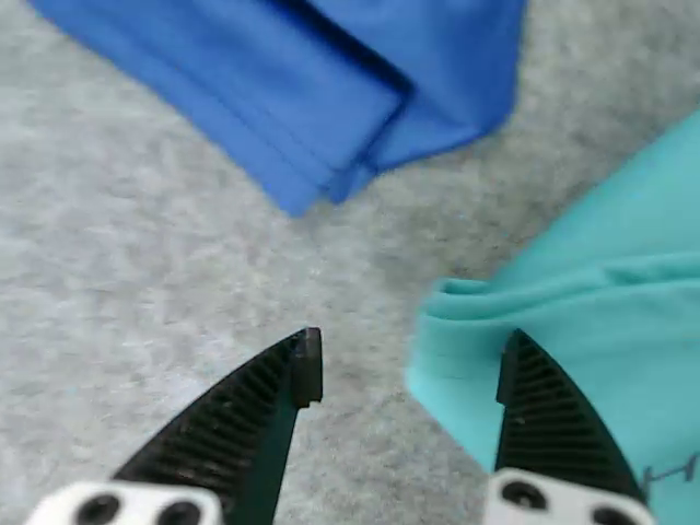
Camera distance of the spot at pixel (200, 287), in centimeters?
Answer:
15.6
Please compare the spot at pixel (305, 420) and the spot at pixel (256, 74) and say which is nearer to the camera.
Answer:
spot at pixel (256, 74)
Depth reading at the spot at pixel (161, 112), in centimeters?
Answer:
14.0
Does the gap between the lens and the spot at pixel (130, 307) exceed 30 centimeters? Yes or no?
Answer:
No.
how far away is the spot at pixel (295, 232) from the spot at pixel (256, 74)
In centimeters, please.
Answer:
4.7
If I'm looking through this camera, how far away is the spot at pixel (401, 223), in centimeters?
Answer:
15.0
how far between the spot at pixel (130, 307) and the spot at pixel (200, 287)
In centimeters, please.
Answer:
2.4
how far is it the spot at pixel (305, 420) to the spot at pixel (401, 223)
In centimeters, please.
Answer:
7.6
